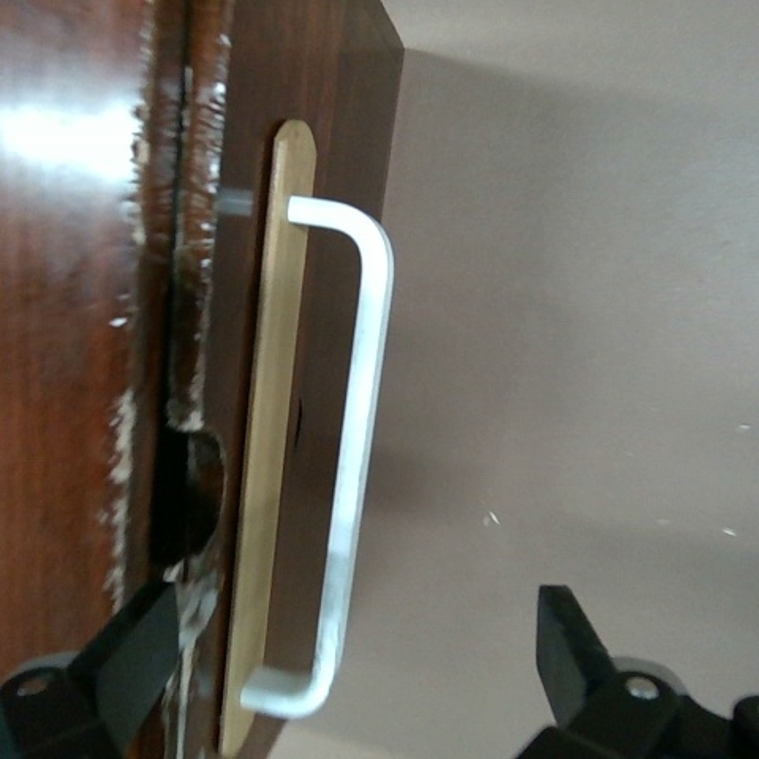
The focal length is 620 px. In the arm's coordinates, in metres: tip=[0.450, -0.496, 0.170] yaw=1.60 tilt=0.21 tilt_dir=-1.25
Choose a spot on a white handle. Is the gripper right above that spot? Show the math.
White handle: pixel (283, 694)
Spot straight below the gripper: (443, 450)
Error right in the image ≈ -0.032 m
Error up in the image ≈ -0.043 m
Image right, in the arm's axes = (cos(yaw), sin(yaw)) = (cos(1.60), sin(1.60)) = (-0.029, 1.000)
Image up, in the arm's axes = (-sin(yaw), cos(yaw)) = (-1.000, -0.029)
Move = error right · image right + error up · image up = -0.032 · (-0.029, 1.000) + (-0.043) · (-1.000, -0.029) = (0.044, -0.031) m
New position = tip + move = (0.450, -0.496) + (0.044, -0.031) = (0.494, -0.527) m
Distance to move = √(0.044² + (-0.031)²) = 0.054 m
Lined up (within 0.02 m)? 0.054 ≥ 0.02, so no
